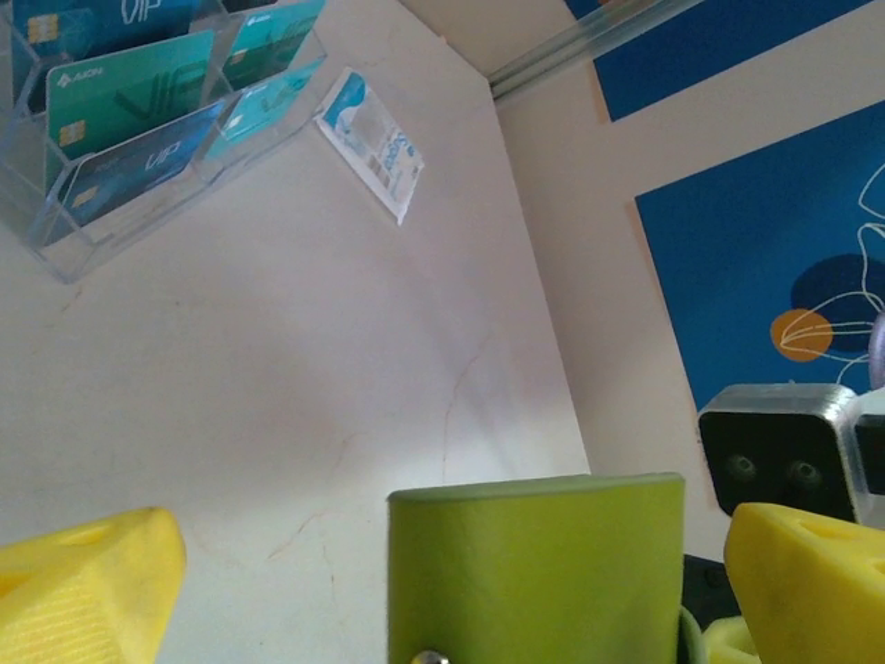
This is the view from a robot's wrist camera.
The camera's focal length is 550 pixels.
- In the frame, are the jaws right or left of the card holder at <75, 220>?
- right
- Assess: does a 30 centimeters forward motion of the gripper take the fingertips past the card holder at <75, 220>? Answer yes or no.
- yes
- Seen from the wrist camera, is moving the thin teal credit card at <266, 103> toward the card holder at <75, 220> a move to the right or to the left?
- left
